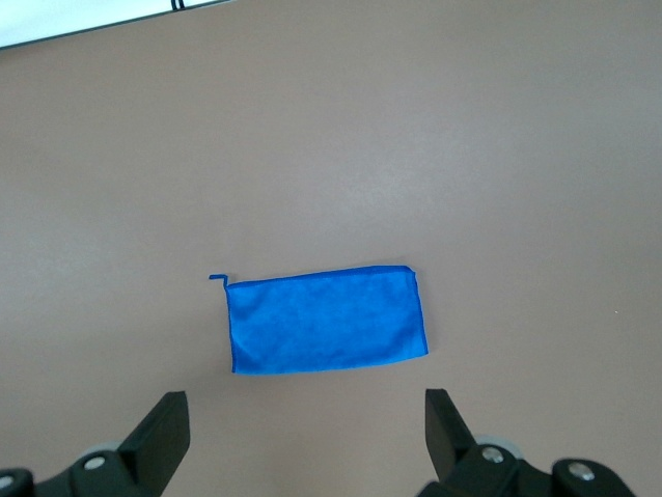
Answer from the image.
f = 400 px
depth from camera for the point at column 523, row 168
The point at column 523, row 168 sits about 60.1 centimeters away.
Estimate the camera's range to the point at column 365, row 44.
Depth: 59.8 centimeters.
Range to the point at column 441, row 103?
That's 59.9 centimeters.
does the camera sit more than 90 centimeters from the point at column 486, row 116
no
